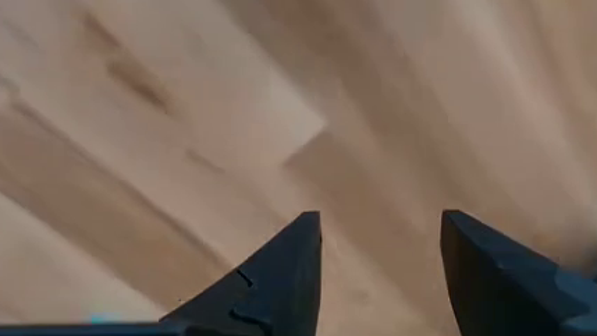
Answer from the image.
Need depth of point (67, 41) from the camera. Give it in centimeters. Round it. Point (67, 41) sits about 20 cm away.
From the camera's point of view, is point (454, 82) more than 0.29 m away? no
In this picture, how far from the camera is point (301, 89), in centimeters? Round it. Its depth is about 22 cm.
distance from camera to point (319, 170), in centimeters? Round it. 24 cm or so.
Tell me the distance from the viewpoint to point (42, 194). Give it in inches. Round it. Around 9 in.
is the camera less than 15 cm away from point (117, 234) no
